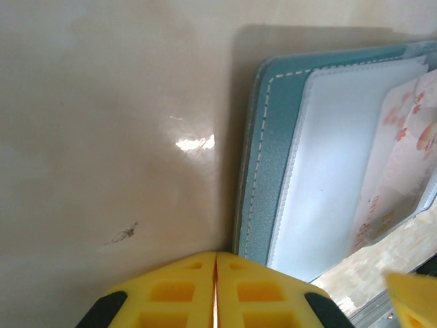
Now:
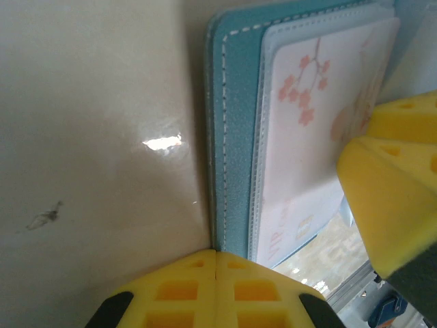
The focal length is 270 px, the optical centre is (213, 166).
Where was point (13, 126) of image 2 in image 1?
[114, 168]
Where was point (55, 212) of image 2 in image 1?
[132, 230]
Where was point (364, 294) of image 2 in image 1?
[390, 316]
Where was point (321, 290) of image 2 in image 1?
[347, 307]
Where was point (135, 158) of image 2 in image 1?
[195, 188]
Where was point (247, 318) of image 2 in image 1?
on the gripper
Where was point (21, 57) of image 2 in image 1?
[126, 120]
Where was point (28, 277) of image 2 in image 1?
[107, 278]
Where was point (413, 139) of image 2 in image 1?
out of view
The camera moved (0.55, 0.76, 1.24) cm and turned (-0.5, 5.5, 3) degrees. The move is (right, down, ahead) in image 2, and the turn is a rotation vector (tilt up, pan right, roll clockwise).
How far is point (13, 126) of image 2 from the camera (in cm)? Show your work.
Match in image 1: (114, 168)
Lens distortion: small
With the camera's turn undone = (114, 168) rotated by (0.5, -5.5, -3) degrees = (84, 172)
Parallax in x = 84 - 13 = 71 px
Pixels from centre = 84 - 213 = -129 px
Depth = (focal length * move right - pixels from centre * move ahead) / parallax = (270 * 0.55 - (-129) * 1.24) / 71 = (148.5 - (-159.96)) / 71 = 308.46 / 71 = 4.3 cm
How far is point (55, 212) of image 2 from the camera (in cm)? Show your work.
Match in image 1: (132, 230)
Lens distortion: small
With the camera's turn undone = (132, 230) rotated by (0.5, -5.5, -3) degrees = (107, 235)
Parallax in x = 107 - 55 = 52 px
Pixels from centre = 107 - 213 = -106 px
Depth = (focal length * move right - pixels from centre * move ahead) / parallax = (270 * 0.55 - (-106) * 1.24) / 52 = (148.5 - (-131.44)) / 52 = 279.94 / 52 = 5.4 cm
